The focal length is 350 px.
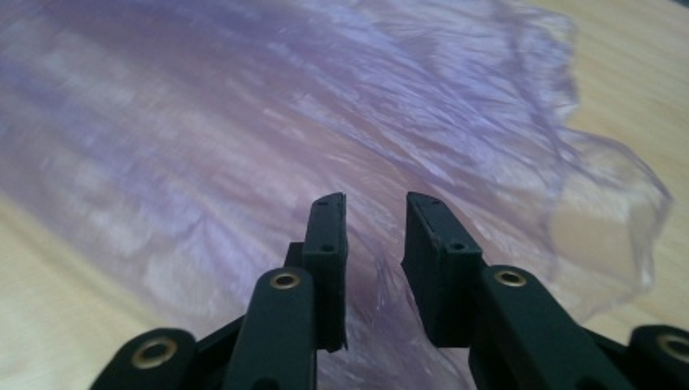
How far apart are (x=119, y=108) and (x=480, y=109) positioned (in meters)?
0.170

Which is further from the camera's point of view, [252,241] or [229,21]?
[229,21]

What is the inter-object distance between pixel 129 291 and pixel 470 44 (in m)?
0.222

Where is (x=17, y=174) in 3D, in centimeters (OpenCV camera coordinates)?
(-11.3, -0.7, 12.1)

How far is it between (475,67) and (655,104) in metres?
0.121

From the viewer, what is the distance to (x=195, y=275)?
10.9cm

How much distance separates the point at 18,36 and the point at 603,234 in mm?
273

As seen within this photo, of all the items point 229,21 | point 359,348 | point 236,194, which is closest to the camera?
point 359,348

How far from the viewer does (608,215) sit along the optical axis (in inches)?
6.37

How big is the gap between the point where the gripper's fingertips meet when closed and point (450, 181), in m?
0.057

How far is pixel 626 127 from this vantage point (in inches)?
7.94

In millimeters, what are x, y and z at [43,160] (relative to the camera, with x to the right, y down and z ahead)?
(-108, -12, 126)

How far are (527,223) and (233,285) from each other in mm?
122

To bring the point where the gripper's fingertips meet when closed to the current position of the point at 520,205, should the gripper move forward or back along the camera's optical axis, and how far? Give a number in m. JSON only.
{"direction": "forward", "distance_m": 0.043}

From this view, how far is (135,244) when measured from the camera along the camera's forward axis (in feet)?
0.368

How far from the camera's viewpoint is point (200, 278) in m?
0.104

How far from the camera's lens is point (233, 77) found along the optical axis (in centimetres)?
16.7

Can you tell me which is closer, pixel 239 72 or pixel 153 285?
pixel 153 285

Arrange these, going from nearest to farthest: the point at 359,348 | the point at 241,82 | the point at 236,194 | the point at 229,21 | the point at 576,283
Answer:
1. the point at 359,348
2. the point at 236,194
3. the point at 576,283
4. the point at 241,82
5. the point at 229,21

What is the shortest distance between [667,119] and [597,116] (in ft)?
0.170

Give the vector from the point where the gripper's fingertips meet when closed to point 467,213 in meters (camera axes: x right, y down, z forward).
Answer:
(0.041, 0.001, 0.030)

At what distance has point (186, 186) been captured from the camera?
0.414ft

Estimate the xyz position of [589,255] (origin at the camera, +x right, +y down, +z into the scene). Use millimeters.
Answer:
(103, 26, 147)

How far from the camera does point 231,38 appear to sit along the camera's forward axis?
182 millimetres

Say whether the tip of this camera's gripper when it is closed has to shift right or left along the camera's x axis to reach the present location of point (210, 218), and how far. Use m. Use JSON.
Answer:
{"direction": "left", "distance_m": 0.049}

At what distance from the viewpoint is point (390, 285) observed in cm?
9.8

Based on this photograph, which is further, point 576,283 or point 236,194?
point 576,283
